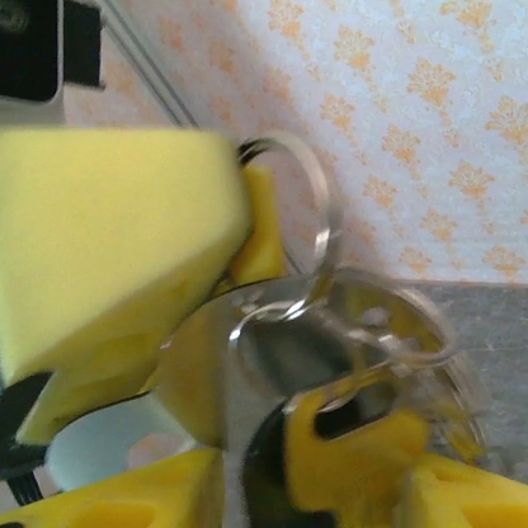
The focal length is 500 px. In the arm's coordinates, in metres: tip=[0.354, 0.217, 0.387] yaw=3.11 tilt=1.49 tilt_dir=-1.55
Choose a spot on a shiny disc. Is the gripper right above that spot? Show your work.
Shiny disc: pixel (196, 367)
Going straight down, the gripper lands at: (310, 471)
Gap right in the picture ≈ 0.000 m
Gap up in the picture ≈ -0.004 m
Picture right, in the arm's axes = (cos(yaw), sin(yaw)) = (cos(3.11), sin(3.11)) = (-1.000, 0.032)
Picture up, in the arm's axes = (-sin(yaw), cos(yaw)) = (-0.032, -1.000)
Move = gap right × picture right + gap up × picture up = 0.000 × (-1.000, 0.032) + (-0.004) × (-0.032, -1.000) = (0.000, 0.004) m
Target = tip + move = (0.354, 0.217) + (0.000, 0.004) = (0.354, 0.221) m
Length of the move = √(0.000² + 0.004²) = 0.004 m
Lined up (within 0.02 m)? 0.004 < 0.02, so yes
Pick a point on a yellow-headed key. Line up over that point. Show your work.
Yellow-headed key: pixel (361, 448)
Going straight down, the gripper lands at: (310, 471)
Gap right in the picture ≈ 0.015 m
Gap up in the picture ≈ -0.010 m, after correcting for the viewing angle (in raw pixels, the point is above the landing spot)
Picture right, in the arm's axes = (cos(yaw), sin(yaw)) = (cos(3.11), sin(3.11)) = (-1.000, 0.032)
Picture up, in the arm's axes = (-sin(yaw), cos(yaw)) = (-0.032, -1.000)
Move = gap right × picture right + gap up × picture up = 0.015 × (-1.000, 0.032) + (-0.010) × (-0.032, -1.000) = (-0.015, 0.010) m
Target = tip + move = (0.354, 0.217) + (-0.015, 0.010) = (0.339, 0.227) m
Length of the move = √((-0.015)² + 0.010²) = 0.018 m
Lined up before moving (within 0.02 m)? 0.018 < 0.02, so yes
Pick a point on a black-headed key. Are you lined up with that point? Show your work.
Black-headed key: pixel (272, 494)
Going straight down, the gripper lands at: (310, 471)
Gap right in the picture ≈ 0.001 m
Gap up in the picture ≈ -0.014 m
Picture right, in the arm's axes = (cos(yaw), sin(yaw)) = (cos(3.11), sin(3.11)) = (-1.000, 0.032)
Picture up, in the arm's axes = (-sin(yaw), cos(yaw)) = (-0.032, -1.000)
Move = gap right × picture right + gap up × picture up = 0.001 × (-1.000, 0.032) + (-0.014) × (-0.032, -1.000) = (-0.001, 0.014) m
Target = tip + move = (0.354, 0.217) + (-0.001, 0.014) = (0.353, 0.231) m
Length of the move = √((-0.001)² + 0.014²) = 0.014 m
Lined up (within 0.02 m)? 0.014 < 0.02, so yes
